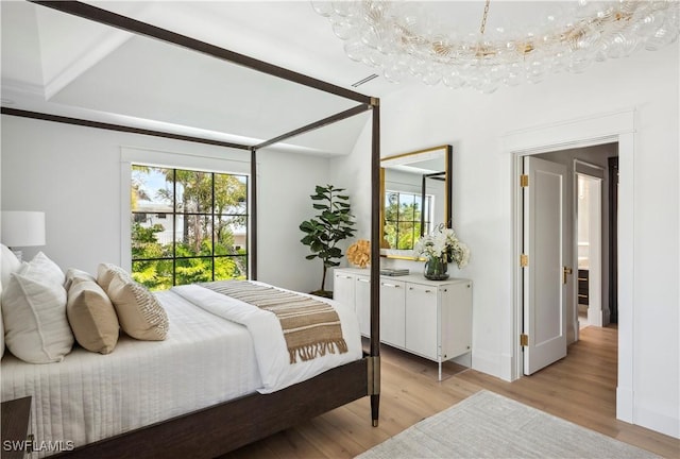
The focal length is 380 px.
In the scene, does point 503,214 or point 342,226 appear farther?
point 342,226

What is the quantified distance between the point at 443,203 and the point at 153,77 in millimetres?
2866

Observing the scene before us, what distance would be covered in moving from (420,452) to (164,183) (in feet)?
11.9

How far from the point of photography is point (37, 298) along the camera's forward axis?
1.57m

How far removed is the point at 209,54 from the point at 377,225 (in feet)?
4.47

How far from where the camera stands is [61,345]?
1.57 metres

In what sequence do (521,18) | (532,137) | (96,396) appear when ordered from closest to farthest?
(96,396), (521,18), (532,137)

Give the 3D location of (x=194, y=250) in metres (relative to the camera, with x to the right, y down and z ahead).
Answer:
(-1.69, 0.24, 4.39)

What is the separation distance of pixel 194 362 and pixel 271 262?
3109 millimetres

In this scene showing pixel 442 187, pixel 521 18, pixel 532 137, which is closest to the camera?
pixel 521 18

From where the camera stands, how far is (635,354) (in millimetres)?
2521

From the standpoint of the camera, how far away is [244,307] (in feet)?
7.50

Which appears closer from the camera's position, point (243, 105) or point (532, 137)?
point (532, 137)

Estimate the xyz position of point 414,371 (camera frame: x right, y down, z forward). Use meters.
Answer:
(0.68, 1.28, 3.41)

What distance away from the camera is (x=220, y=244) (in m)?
4.58

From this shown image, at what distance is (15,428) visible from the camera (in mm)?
1144

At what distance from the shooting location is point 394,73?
6.92 feet

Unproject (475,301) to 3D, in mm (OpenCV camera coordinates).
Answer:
(1261, 668, 3504)

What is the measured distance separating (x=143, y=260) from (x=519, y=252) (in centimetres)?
374

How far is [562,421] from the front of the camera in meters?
2.51

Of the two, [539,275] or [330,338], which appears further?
[539,275]

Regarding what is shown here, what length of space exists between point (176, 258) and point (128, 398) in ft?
9.27

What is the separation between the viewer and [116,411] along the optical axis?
1.59m
